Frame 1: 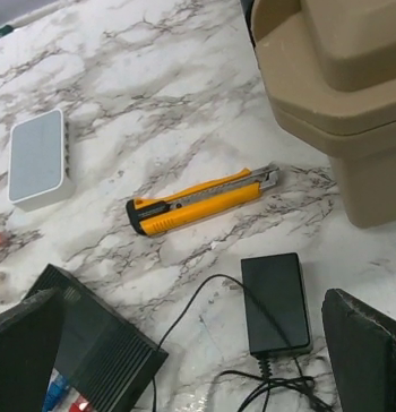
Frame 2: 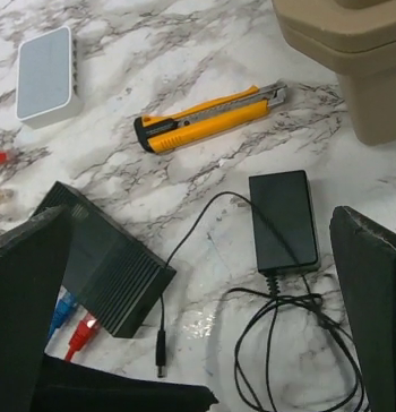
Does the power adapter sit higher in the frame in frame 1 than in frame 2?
no
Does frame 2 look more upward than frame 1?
no
